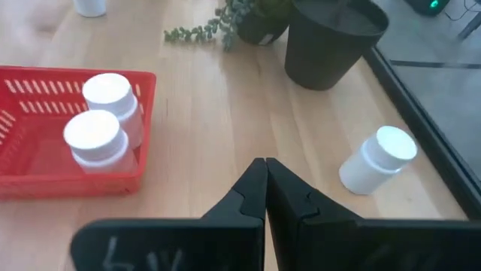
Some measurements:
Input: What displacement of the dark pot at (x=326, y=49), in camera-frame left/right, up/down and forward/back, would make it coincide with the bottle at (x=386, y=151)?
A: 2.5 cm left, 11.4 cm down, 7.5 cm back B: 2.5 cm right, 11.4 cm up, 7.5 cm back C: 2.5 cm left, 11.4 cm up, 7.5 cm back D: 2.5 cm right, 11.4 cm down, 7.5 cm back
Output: D
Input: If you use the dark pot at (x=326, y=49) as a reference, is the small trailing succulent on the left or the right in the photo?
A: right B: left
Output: B
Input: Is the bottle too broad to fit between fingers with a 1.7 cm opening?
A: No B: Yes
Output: B
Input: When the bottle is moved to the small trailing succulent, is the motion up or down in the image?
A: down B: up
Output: B
